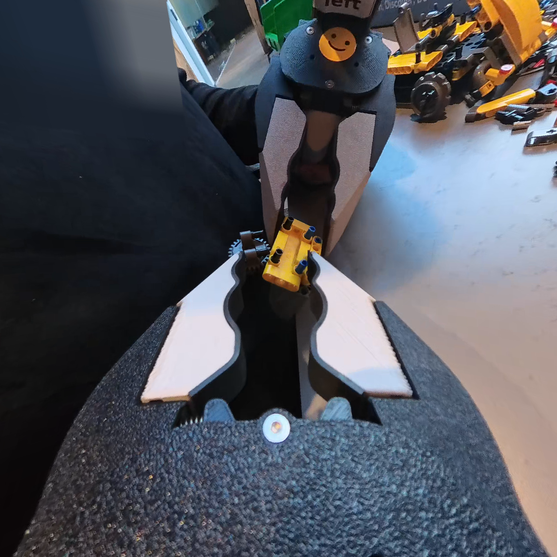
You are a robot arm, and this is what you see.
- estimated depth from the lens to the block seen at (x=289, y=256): 5.9 inches
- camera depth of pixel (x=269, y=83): 6.5 inches
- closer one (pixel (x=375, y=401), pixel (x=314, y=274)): pixel (x=375, y=401)
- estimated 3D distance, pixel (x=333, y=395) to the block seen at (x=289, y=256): 3.7 inches
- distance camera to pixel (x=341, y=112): 6.8 inches
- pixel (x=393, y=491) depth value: 1.7 inches
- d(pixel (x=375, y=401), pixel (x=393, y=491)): 0.8 inches
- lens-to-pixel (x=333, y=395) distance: 2.8 inches
